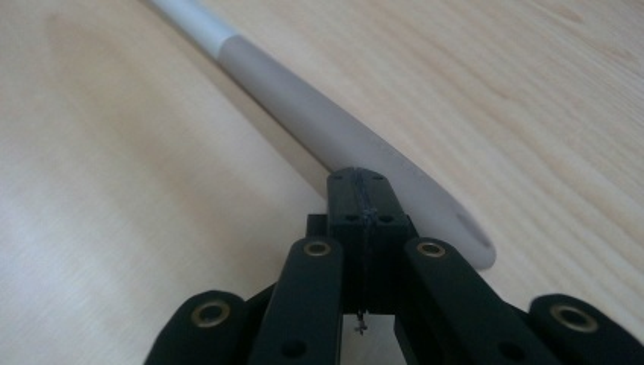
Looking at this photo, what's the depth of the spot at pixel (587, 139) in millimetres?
158
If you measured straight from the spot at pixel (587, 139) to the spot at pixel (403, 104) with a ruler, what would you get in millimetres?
94
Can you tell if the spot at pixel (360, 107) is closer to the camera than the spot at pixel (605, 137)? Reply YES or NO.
YES.
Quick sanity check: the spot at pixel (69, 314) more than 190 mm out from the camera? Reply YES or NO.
NO.
